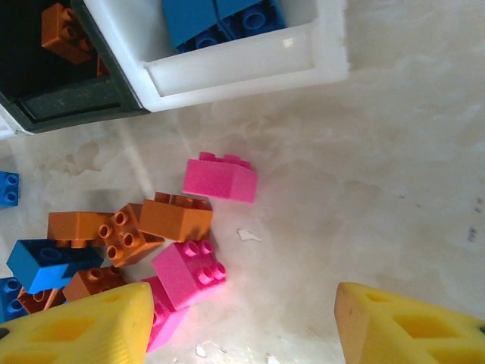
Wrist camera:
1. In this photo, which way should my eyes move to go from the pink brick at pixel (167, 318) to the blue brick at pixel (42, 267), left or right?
left
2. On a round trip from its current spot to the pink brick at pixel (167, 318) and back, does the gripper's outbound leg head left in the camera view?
yes
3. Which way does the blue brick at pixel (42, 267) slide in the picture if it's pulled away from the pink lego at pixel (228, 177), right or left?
left
